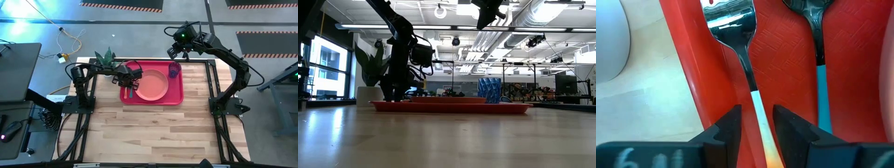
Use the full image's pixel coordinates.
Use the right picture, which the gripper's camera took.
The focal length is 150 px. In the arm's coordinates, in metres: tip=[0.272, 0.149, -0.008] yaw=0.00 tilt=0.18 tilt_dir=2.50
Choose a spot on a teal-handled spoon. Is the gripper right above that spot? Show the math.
Teal-handled spoon: pixel (815, 28)
Going straight down, the gripper lands at: (759, 111)
Offset right in the picture ≈ 0.033 m
Offset up in the picture ≈ 0.056 m
Picture right, in the arm's axes = (cos(yaw), sin(yaw)) = (cos(0.00), sin(0.00)) = (1.000, 0.000)
Picture up, in the arm's axes = (-sin(yaw), cos(yaw)) = (0.000, 1.000)
Move = offset right × picture right + offset up × picture up = 0.033 × (1.000, 0.000) + 0.056 × (0.000, 1.000) = (0.033, 0.056) m
Target = tip + move = (0.272, 0.149) + (0.033, 0.056) = (0.305, 0.205) m
Length of the move = √(0.033² + 0.056²) = 0.065 m
Lined up (within 0.02 m)? 0.065 ≥ 0.02, so no
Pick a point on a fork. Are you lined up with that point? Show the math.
Fork: pixel (730, 23)
Going straight down, the gripper lands at: (759, 111)
Offset right in the picture ≈ -0.015 m
Offset up in the picture ≈ 0.057 m
Picture right, in the arm's axes = (cos(yaw), sin(yaw)) = (cos(0.00), sin(0.00)) = (1.000, 0.000)
Picture up, in the arm's axes = (-sin(yaw), cos(yaw)) = (0.000, 1.000)
Move = offset right × picture right + offset up × picture up = -0.015 × (1.000, 0.000) + 0.057 × (0.000, 1.000) = (-0.015, 0.057) m
Target = tip + move = (0.272, 0.149) + (-0.015, 0.057) = (0.257, 0.206) m
Length of the move = √((-0.015)² + 0.057²) = 0.059 m
Lined up (within 0.02 m)? 0.059 ≥ 0.02, so no
